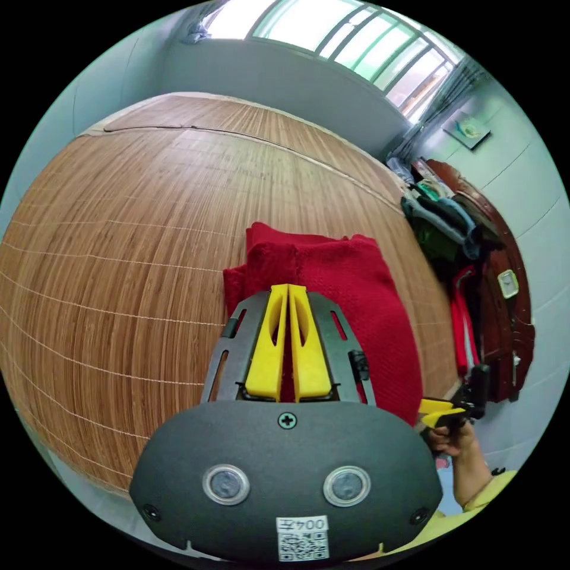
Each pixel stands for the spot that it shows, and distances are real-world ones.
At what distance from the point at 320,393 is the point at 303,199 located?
0.42 meters

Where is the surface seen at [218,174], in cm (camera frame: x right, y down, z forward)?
(-15.3, -25.9, 30.4)

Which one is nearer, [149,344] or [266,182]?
[149,344]

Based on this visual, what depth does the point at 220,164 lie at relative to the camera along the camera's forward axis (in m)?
0.32

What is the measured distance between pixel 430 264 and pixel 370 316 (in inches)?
29.90

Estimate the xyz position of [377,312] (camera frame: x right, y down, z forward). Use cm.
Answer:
(16.4, 3.9, 27.3)

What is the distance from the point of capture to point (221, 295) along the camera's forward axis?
0.731 ft

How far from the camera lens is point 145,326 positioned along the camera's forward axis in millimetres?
164

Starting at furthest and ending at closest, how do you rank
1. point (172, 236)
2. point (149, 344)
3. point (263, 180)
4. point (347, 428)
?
1. point (263, 180)
2. point (172, 236)
3. point (149, 344)
4. point (347, 428)

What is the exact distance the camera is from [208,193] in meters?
0.28

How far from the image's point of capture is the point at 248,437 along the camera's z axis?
4.1 centimetres

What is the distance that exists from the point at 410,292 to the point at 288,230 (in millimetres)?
442

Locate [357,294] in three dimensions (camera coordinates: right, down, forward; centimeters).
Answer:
(12.2, 0.7, 27.3)

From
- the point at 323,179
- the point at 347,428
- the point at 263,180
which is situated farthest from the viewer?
the point at 323,179

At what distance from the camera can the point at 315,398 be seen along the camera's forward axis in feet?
0.20

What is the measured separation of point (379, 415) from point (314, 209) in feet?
1.39

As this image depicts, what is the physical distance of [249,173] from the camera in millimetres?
344

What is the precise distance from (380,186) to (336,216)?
68.8 centimetres

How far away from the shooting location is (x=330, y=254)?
289 mm

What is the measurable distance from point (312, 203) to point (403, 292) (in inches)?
14.61

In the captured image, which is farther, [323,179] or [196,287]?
[323,179]

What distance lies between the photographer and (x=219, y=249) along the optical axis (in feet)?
0.80
